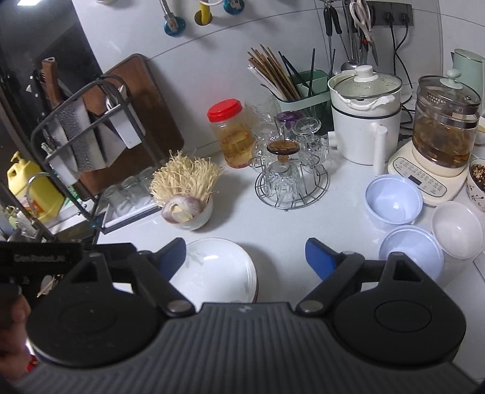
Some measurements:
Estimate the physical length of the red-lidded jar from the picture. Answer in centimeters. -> 18.6
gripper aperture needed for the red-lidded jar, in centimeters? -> 8.6
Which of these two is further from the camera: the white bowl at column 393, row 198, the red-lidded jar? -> red-lidded jar
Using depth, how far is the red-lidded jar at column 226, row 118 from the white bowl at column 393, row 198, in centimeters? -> 42.0
